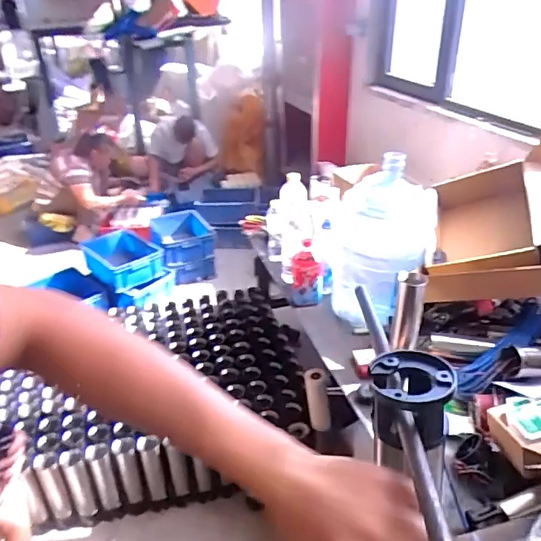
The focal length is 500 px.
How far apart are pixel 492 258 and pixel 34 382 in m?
1.600

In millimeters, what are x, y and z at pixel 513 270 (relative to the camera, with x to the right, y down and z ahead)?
(587, 1, 1203)

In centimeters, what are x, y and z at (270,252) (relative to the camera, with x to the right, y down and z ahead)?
(-0.1, -7.1, 190.3)

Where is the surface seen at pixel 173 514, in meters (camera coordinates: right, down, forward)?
(-0.326, 0.823, 1.677)

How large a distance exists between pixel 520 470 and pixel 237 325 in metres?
1.291

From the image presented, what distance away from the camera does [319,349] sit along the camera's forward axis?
1.446 meters

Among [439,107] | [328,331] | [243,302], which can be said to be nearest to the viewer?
[328,331]

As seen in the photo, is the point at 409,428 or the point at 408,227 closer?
the point at 409,428

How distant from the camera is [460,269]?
1301mm

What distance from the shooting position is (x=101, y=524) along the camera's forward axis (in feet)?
5.401

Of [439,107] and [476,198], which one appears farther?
[439,107]

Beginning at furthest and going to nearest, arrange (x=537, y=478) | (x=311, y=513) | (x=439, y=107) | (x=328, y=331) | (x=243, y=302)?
(x=439, y=107)
(x=243, y=302)
(x=328, y=331)
(x=537, y=478)
(x=311, y=513)

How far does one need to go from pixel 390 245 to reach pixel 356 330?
0.980 feet

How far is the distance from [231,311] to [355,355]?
0.905m

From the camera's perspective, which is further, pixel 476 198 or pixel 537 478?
pixel 476 198

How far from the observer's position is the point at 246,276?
2883 millimetres

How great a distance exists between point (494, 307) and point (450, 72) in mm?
1396

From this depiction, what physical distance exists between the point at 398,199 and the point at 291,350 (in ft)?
2.574

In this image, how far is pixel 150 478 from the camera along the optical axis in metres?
1.639

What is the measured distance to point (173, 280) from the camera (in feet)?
9.412

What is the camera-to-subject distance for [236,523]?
1646 mm

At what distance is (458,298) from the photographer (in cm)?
129.8

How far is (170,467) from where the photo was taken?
172.4 centimetres
